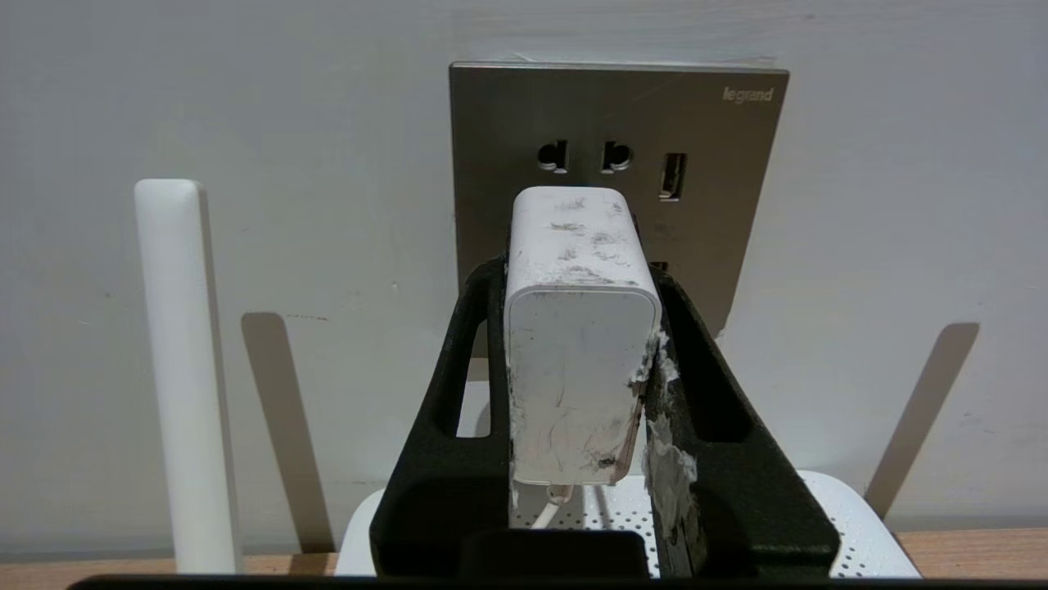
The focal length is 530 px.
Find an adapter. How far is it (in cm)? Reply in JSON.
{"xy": [582, 327], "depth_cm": 8.6}
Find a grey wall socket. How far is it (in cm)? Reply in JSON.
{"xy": [614, 131], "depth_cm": 12.9}
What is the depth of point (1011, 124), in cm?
14.3
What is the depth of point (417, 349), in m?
0.178
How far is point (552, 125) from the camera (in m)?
0.128
